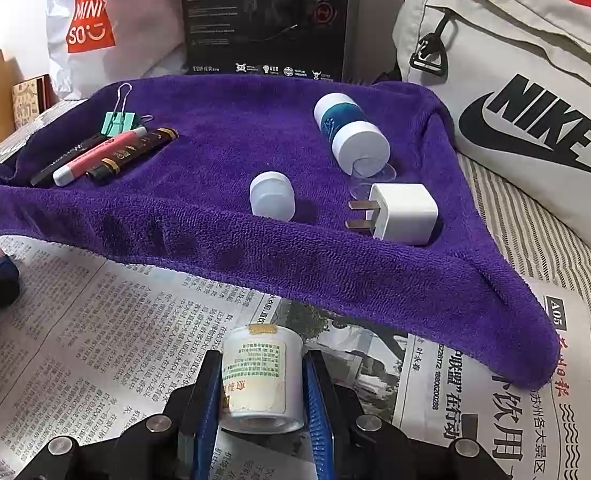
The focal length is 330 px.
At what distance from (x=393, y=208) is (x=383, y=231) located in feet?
0.045

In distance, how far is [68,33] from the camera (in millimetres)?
298

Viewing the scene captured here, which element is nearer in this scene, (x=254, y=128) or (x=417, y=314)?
(x=417, y=314)

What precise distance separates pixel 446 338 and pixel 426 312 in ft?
0.057

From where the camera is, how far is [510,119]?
0.209m

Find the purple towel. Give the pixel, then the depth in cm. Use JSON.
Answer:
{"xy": [204, 246], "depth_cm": 13.7}

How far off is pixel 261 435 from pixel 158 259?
0.097 meters

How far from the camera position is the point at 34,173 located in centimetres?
20.6

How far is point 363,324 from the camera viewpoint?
0.139 metres

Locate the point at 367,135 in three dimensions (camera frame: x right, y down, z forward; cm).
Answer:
(4.5, -6.5, 19.3)

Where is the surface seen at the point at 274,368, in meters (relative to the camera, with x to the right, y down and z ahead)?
(-0.006, 0.038, 0.094)

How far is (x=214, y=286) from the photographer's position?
150 mm

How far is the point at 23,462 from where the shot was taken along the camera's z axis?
0.242 feet

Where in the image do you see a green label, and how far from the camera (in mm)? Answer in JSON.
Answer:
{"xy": [262, 379], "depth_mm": 91}

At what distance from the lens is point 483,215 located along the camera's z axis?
0.680 ft

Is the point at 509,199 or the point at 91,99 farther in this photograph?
the point at 91,99

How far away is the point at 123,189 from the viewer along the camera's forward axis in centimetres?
19.9

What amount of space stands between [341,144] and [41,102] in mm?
794

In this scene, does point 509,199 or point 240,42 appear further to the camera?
point 240,42
